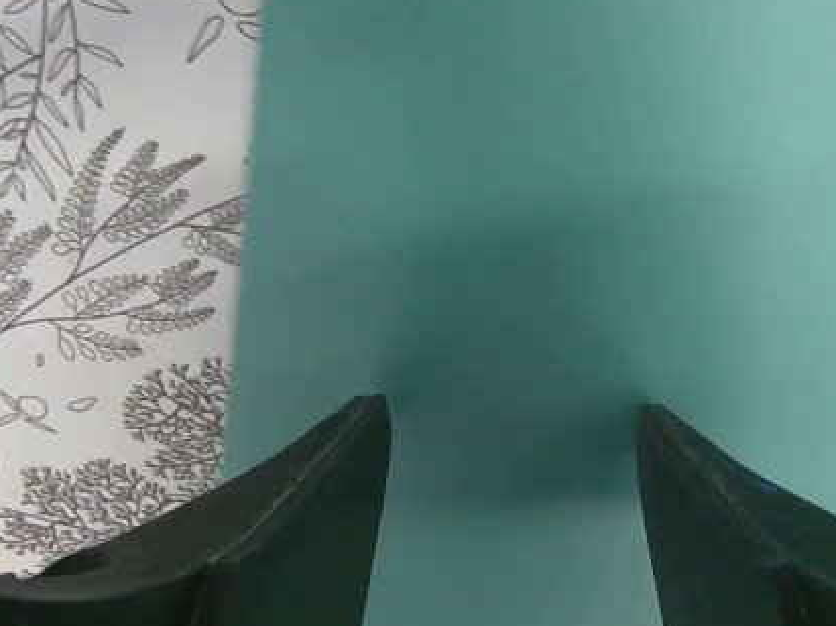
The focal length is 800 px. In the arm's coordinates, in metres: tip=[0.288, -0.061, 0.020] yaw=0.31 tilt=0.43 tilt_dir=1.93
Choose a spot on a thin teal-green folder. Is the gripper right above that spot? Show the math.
Thin teal-green folder: at (773, 133)
Spot straight below the gripper: (510, 406)
Gap right in the image ≈ 0.043 m
Gap up in the image ≈ 0.052 m
Image right, in the arm's axes = (cos(yaw), sin(yaw)) = (cos(0.31), sin(0.31)) = (0.952, 0.305)
Image up, in the arm's axes = (-sin(yaw), cos(yaw)) = (-0.305, 0.952)
Move = gap right × image right + gap up × image up = 0.043 × (0.952, 0.305) + 0.052 × (-0.305, 0.952) = (0.025, 0.063) m
Target = tip + move = (0.288, -0.061) + (0.025, 0.063) = (0.313, 0.002) m
Length of the move = √(0.025² + 0.063²) = 0.068 m
Lined up (within 0.02 m)? 0.068 ≥ 0.02, so no
